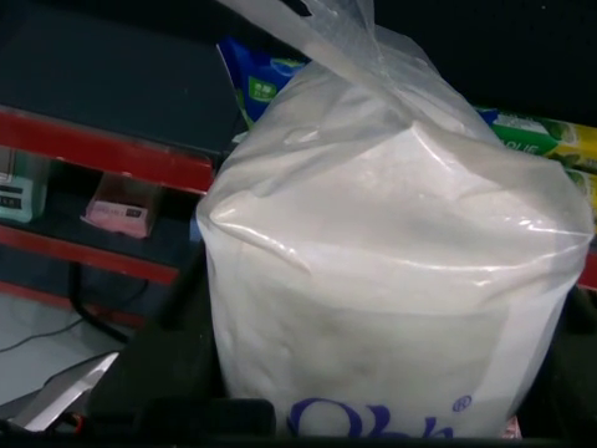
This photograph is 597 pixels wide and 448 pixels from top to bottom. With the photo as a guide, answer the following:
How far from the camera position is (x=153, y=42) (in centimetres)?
46.4

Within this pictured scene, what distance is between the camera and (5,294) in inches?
51.72

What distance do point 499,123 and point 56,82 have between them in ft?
1.454

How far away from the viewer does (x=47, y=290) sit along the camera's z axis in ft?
4.110

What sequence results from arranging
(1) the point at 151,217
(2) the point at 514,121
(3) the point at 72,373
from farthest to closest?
(3) the point at 72,373 > (1) the point at 151,217 > (2) the point at 514,121

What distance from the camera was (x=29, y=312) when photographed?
129.9 centimetres

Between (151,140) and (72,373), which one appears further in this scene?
(72,373)

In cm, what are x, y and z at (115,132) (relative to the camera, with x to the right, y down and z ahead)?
(-18.0, -9.0, 41.5)

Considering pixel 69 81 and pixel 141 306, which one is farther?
pixel 141 306

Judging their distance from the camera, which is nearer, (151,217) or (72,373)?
(151,217)

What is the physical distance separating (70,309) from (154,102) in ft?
3.525

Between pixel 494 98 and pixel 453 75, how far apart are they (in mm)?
54

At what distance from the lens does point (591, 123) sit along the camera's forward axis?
455 mm

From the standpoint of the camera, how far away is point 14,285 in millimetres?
1259

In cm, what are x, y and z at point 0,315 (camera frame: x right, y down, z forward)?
(-90.0, 27.7, 130.0)

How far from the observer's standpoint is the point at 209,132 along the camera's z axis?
41.7 centimetres

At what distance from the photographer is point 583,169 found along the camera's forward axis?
1.236ft

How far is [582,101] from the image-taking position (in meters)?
0.463

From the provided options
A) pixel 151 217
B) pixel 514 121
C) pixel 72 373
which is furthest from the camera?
pixel 72 373

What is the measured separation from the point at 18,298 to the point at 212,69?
1.211m

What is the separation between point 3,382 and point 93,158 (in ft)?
3.793

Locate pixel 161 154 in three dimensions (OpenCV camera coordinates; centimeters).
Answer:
(-13.5, -6.8, 41.2)

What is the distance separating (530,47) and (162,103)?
436 mm
